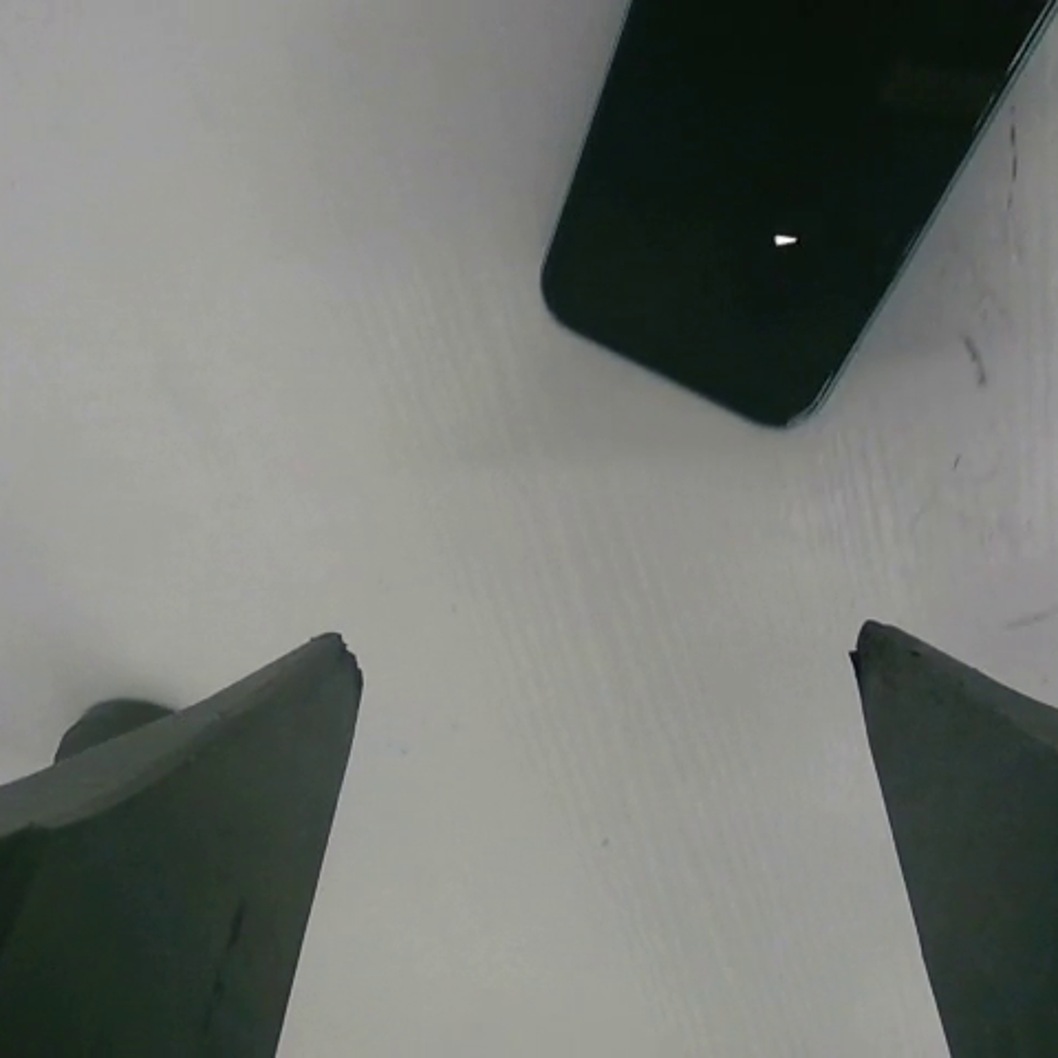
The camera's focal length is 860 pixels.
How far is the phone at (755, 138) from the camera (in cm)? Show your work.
Real size ≈ 7.0 cm
Endpoints: (612, 66), (925, 223)
Size in the image = √((925 - 612)² + (223 - 66)²) = 350 px
Distance = focal length · real size / size in the image = 860 · 7.0 / 350 = 17.2 cm
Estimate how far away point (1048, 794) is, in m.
0.084
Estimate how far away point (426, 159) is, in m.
0.197
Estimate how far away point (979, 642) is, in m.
0.216
